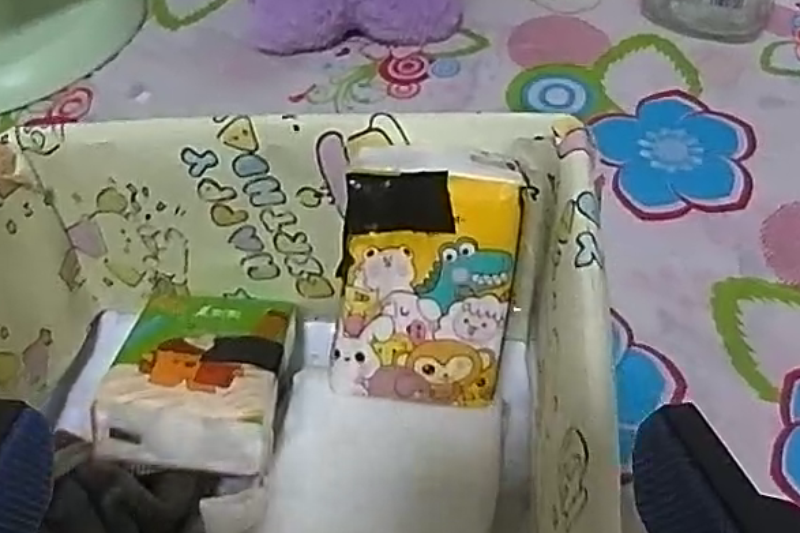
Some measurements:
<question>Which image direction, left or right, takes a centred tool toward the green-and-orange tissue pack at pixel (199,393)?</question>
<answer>left</answer>
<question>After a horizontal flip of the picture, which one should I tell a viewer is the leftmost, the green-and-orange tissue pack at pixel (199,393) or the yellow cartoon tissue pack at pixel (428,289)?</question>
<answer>the yellow cartoon tissue pack</answer>
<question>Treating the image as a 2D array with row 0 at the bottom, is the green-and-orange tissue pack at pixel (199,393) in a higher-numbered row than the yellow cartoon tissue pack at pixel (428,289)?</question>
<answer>no</answer>
